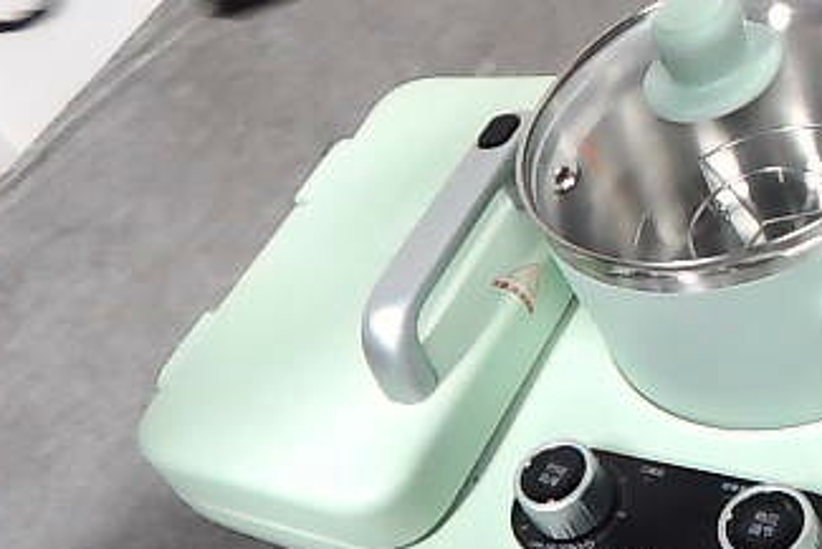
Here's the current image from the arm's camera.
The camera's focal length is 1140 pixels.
the lid knob at (719, 61) width across: 0.042 metres.
the lid knob at (719, 61) z-depth: 0.374 metres.
